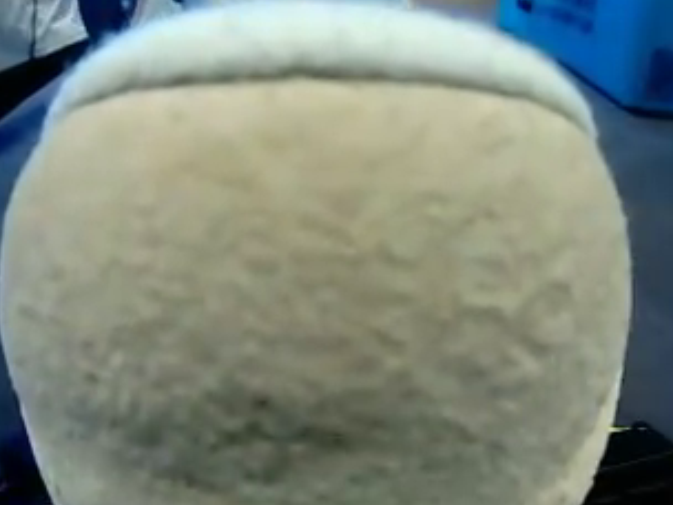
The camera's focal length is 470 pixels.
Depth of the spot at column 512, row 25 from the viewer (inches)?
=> 22.2 in from the camera.
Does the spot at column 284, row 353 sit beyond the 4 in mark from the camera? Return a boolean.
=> false
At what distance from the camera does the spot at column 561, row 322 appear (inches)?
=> Somewhere near 1.8 in.
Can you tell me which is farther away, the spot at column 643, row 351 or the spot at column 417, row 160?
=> The spot at column 643, row 351 is the farther one.
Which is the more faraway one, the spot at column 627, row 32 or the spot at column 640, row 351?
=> The farther one is the spot at column 627, row 32.
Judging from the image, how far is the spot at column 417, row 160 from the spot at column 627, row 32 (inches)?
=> I get 16.0 in.
